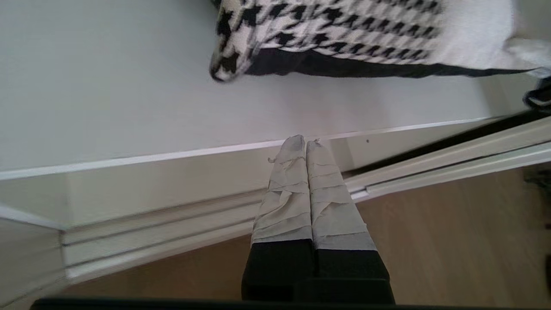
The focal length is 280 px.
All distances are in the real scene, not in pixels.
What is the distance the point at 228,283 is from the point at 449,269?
90.9 cm

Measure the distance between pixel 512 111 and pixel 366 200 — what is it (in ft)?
1.869

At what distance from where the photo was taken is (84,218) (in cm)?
53.0

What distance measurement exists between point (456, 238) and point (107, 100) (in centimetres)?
133.9

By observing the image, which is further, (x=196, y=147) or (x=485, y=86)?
(x=485, y=86)

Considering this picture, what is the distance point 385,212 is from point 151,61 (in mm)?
963

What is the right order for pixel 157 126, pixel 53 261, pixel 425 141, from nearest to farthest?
pixel 157 126
pixel 53 261
pixel 425 141

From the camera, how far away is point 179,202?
619 mm

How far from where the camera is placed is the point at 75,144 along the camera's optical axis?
0.198 metres

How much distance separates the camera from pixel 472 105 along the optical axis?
47.3 cm

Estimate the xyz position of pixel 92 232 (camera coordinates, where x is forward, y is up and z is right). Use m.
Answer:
(0.534, -0.139, -0.353)

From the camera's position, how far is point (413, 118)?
0.394 metres

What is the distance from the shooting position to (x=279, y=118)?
285 mm

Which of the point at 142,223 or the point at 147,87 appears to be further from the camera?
the point at 142,223

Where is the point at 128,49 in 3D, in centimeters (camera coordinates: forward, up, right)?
(22.8, 9.0, -12.1)

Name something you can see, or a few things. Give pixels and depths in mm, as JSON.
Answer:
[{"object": "wood floor", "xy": [452, 241], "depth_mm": 1138}]

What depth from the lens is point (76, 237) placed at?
1.702ft

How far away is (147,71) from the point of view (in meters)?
0.231
